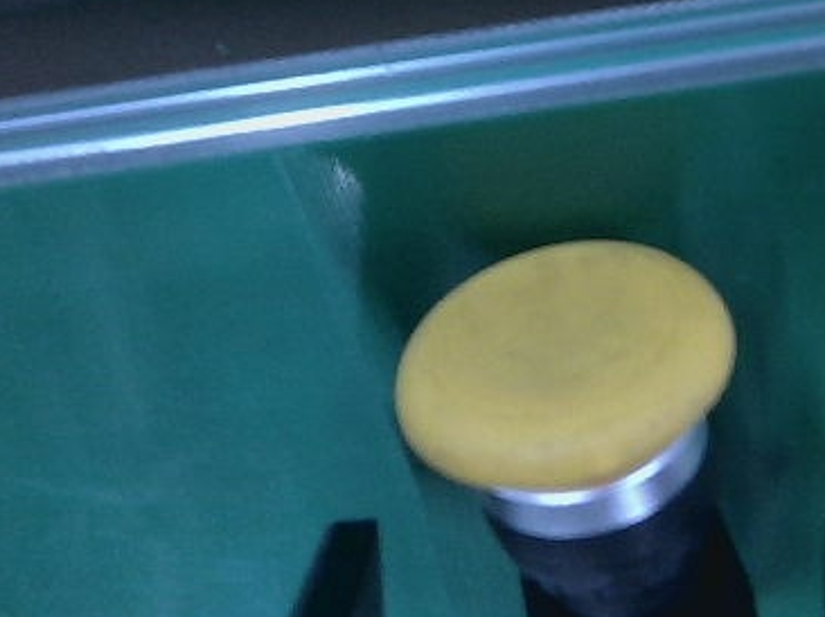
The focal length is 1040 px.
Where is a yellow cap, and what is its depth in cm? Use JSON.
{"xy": [575, 356], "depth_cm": 11.7}
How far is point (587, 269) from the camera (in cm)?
12.6
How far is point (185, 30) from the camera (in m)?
0.198
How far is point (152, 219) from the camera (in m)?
0.139
